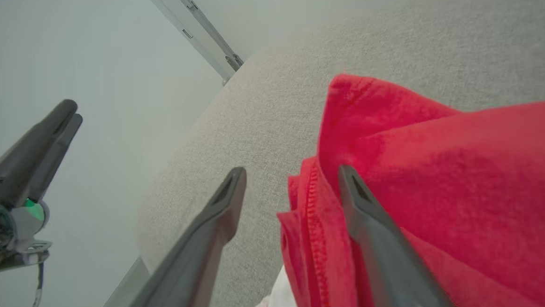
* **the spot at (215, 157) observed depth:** 0.318 m.
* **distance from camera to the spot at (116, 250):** 0.792 m.
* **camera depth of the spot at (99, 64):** 0.714 m.
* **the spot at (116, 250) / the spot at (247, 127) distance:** 0.782 m.
